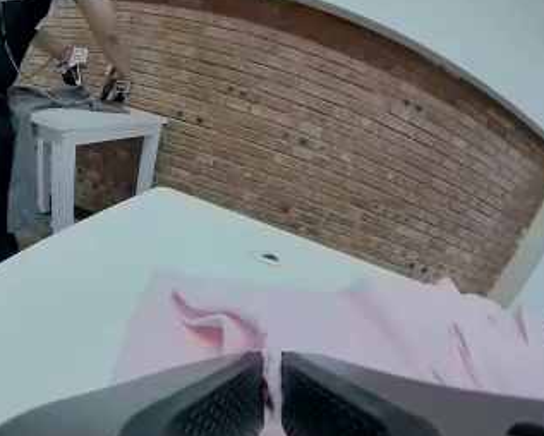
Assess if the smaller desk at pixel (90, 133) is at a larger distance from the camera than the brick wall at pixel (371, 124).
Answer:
No.
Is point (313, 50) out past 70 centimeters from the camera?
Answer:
Yes.
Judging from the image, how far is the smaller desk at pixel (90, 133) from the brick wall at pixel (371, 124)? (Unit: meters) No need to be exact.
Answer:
Approx. 1.14 meters.
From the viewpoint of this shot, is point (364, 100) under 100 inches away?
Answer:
Yes.
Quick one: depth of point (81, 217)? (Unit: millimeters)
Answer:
Approx. 1407 millimeters.
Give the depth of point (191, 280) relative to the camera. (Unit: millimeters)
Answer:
Approx. 216 millimeters.
